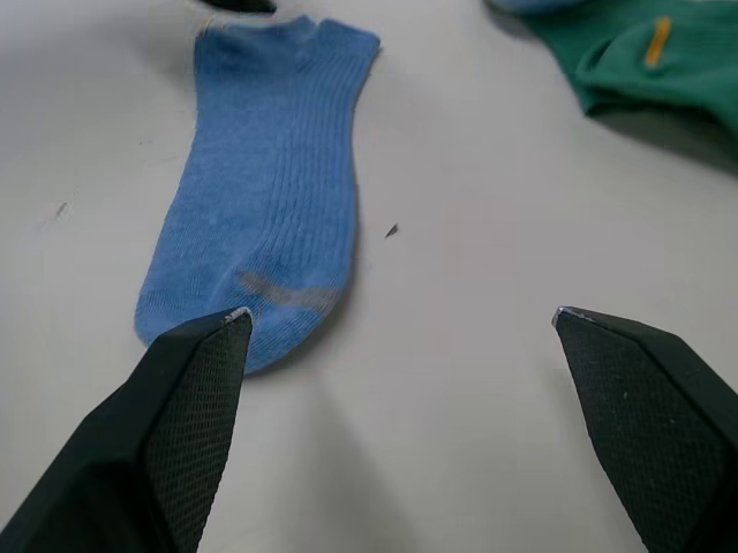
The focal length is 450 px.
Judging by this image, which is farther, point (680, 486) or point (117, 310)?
point (117, 310)

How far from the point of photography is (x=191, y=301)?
0.516ft

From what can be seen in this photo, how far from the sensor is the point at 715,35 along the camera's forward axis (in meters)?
0.196

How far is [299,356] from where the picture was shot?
14.8 centimetres

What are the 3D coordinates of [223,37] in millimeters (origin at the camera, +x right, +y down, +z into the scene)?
(-81, -132, 248)

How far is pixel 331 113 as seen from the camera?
21.6cm

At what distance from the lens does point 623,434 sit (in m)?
0.076

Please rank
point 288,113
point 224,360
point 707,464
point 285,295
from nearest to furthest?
point 707,464
point 224,360
point 285,295
point 288,113

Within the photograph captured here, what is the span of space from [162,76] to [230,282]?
0.172 meters

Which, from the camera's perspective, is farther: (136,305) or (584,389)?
(136,305)

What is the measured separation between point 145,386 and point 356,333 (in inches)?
3.57

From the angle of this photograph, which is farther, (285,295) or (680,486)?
(285,295)

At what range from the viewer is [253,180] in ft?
0.622

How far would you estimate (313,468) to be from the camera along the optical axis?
125 millimetres

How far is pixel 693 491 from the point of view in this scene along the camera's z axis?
6.0 centimetres

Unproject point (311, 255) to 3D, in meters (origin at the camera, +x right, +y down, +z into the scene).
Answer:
(-0.021, -0.007, 0.163)

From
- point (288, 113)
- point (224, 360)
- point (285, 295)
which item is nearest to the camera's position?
point (224, 360)

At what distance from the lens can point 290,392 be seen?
0.140 metres

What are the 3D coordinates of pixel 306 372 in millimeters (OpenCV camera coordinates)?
(-20, 31, 144)

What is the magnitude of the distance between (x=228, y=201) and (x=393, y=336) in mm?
90

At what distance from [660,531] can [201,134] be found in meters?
0.222

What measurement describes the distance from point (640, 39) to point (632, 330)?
0.184 meters

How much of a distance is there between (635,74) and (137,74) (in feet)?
0.851
